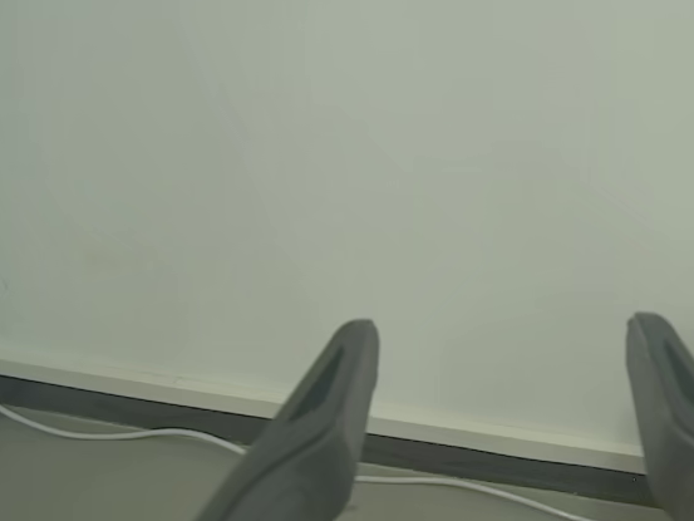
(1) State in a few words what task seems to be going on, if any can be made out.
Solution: No clear task; the gripper is open and empty.
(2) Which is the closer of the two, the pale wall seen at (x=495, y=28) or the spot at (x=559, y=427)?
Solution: the pale wall seen at (x=495, y=28)
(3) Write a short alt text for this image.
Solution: Open grey gripper fingers facing a blank pale surface, with a white cable below.
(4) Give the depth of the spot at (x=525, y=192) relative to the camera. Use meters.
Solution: 0.489 m
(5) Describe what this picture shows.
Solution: Two grey gripper fingers are held open in front of a plain pale surface with a dark strip along its bottom edge, and a white cable runs along the grey area below.
